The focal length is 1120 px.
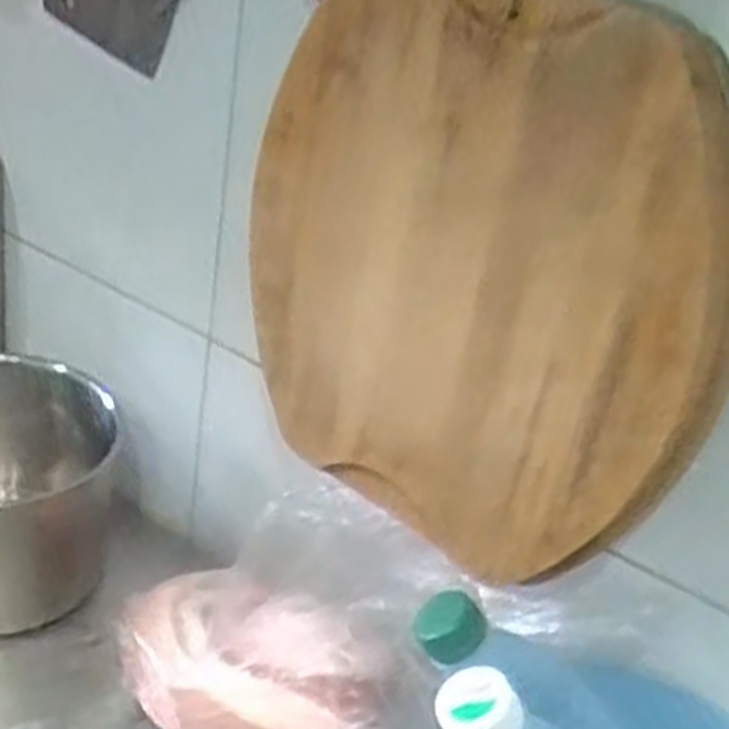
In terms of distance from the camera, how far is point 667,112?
1.386ft

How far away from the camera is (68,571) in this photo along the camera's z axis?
714mm

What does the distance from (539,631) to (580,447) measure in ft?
0.40

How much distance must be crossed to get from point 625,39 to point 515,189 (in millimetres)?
80

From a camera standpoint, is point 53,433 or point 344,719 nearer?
point 344,719

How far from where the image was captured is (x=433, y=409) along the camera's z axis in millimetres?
549

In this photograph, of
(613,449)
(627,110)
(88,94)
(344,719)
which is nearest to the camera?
(627,110)

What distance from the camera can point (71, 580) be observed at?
0.72 m

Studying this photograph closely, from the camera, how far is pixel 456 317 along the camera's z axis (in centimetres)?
52.4

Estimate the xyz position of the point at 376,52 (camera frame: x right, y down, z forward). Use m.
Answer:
(0.005, -0.137, 0.500)

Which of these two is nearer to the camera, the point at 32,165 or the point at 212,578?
the point at 212,578

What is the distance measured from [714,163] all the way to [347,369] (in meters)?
0.22

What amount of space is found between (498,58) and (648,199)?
0.08 m

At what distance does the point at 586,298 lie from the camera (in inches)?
18.55

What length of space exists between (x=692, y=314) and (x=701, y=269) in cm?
1.8

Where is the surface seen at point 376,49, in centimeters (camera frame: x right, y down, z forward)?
(0.5, -13.8, 49.9)

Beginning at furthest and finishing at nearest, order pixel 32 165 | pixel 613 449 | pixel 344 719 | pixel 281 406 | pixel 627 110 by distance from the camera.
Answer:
pixel 32 165
pixel 281 406
pixel 344 719
pixel 613 449
pixel 627 110

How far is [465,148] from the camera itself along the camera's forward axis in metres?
0.49

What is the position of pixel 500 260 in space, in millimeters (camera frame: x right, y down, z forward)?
(59, -45, 498)

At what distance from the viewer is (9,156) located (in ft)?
3.01

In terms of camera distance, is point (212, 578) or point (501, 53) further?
point (212, 578)

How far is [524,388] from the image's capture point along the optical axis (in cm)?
50.6

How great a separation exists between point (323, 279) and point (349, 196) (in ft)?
0.16
